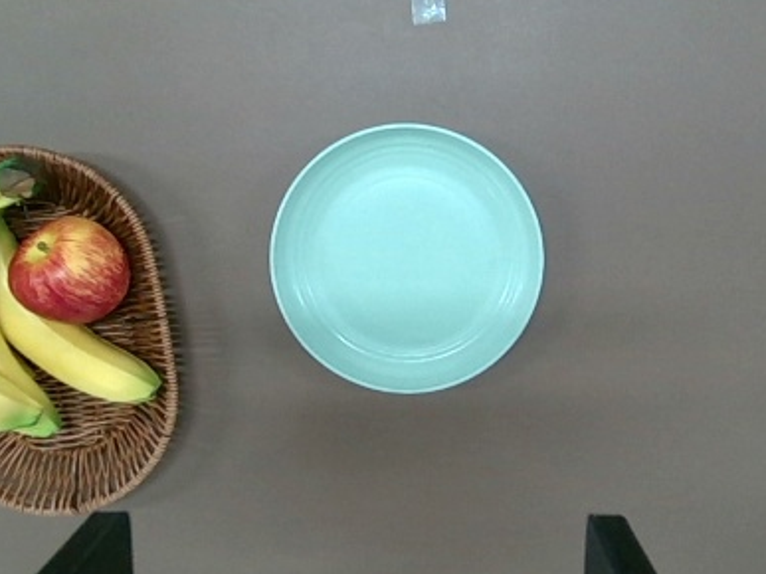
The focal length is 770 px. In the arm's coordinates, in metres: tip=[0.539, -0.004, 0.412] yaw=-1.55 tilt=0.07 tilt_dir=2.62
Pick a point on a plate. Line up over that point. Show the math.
Plate: pixel (406, 232)
Going straight down, the gripper lands at: (417, 240)
Offset right in the picture ≈ -0.008 m
Offset up in the picture ≈ 0.006 m
Picture right, in the arm's axes = (cos(yaw), sin(yaw)) = (cos(-1.55), sin(-1.55)) = (0.021, -1.000)
Picture up, in the arm's axes = (-sin(yaw), cos(yaw)) = (1.000, 0.021)
Move = offset right × picture right + offset up × picture up = -0.008 × (0.021, -1.000) + 0.006 × (1.000, 0.021) = (0.006, 0.008) m
New position = tip + move = (0.539, -0.004) + (0.006, 0.008) = (0.545, 0.004) m
Distance to move = √(0.006² + 0.008²) = 0.010 m
Already lined up (within 0.02 m)? 0.010 < 0.02, so yes
